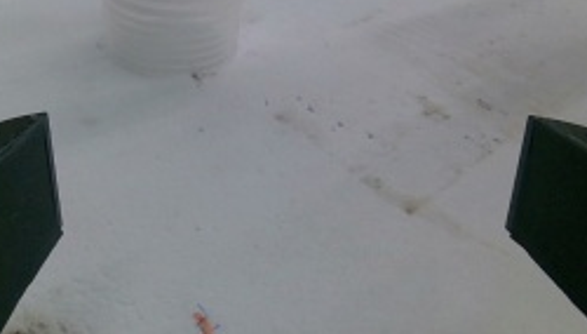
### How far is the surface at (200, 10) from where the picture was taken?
The range from the camera to the surface at (200, 10) is 0.229 meters.

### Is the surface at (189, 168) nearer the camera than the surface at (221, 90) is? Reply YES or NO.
YES.

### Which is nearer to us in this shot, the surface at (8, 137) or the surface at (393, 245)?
Weighing the surface at (8, 137) against the surface at (393, 245) for camera distance, the nearer is the surface at (8, 137).

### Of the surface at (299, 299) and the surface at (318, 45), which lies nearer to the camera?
Depth-wise, of the surface at (299, 299) and the surface at (318, 45), the nearer is the surface at (299, 299).

